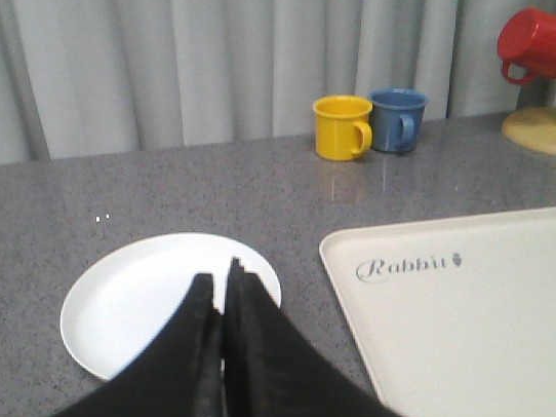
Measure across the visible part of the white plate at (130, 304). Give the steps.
Real span ~ 18.5 cm
Opposite edges: (61, 336), (257, 252)
Span in pixels = sqrt((257 - 61)**2 + (336 - 252)**2) = 213 px
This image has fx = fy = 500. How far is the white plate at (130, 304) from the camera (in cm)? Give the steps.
Distance from the camera = focal length * real span / span in pixels = 500 * 18.5 / 213 = 43.4 cm
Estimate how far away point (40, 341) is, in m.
0.428
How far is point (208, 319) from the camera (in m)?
0.100
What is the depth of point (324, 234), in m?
0.526
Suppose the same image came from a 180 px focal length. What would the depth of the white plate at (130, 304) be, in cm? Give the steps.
Distance from the camera = focal length * real span / span in pixels = 180 * 18.5 / 213 = 15.6 cm
